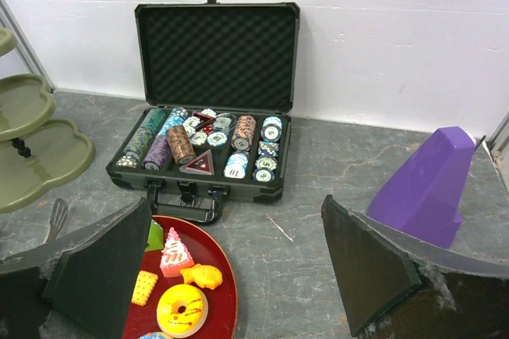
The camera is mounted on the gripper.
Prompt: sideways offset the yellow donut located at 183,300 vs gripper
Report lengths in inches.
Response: Left 2.9 inches.

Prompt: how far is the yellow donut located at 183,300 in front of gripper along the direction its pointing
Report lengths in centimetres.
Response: Approx. 4.2 centimetres.

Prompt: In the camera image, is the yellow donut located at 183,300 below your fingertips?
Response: Yes.

